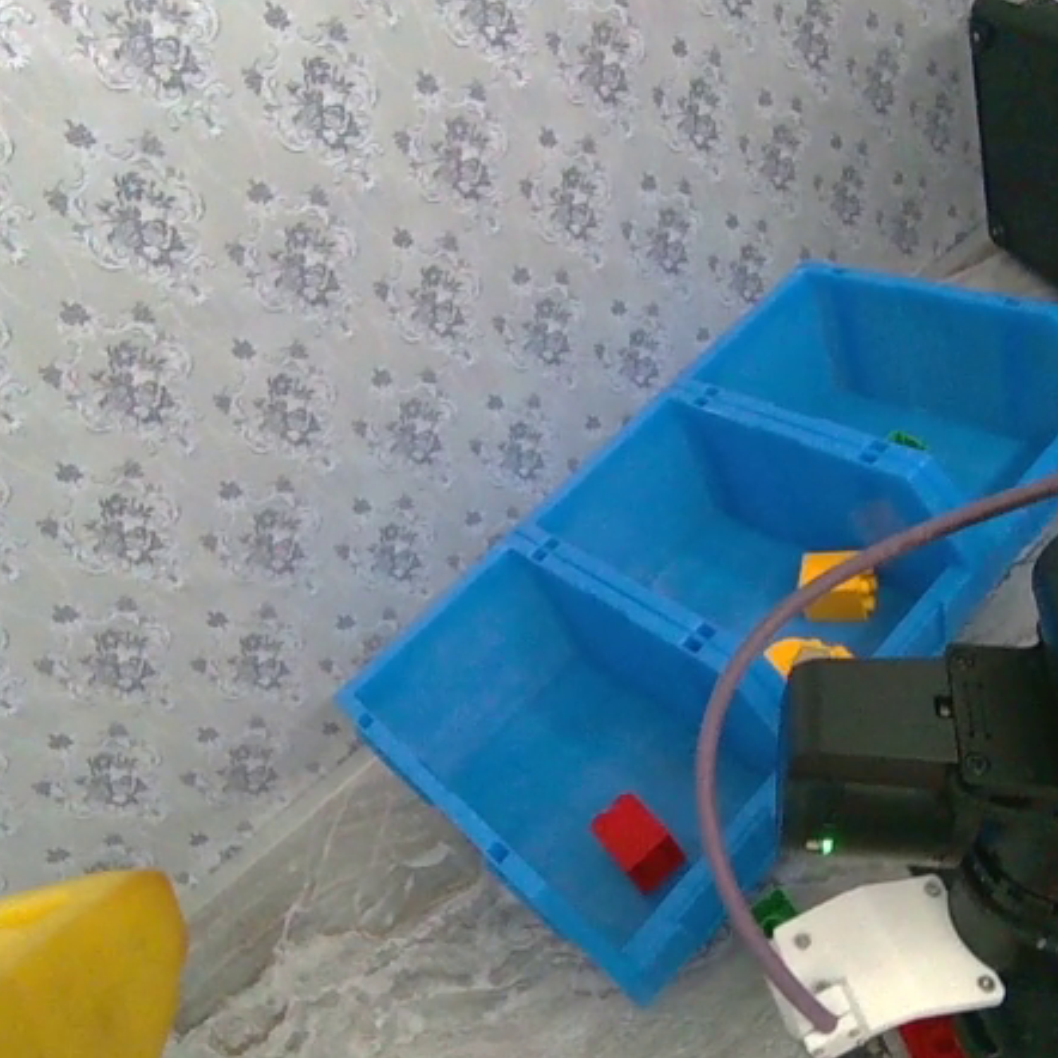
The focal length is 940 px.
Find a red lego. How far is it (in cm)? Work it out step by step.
Position in the image: (630, 841)
Edge pixels: (617, 864), (663, 823)
Size in the image = √((663 − 617)² + (864 − 823)²) = 62 px
Real size ≈ 3.4 cm
Distance = focal length × real size ÷ size in the image = 940 × 3.4 ÷ 62 = 51.5 cm
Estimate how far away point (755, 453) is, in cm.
61.3
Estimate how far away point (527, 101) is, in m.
0.58
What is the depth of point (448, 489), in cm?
66.1
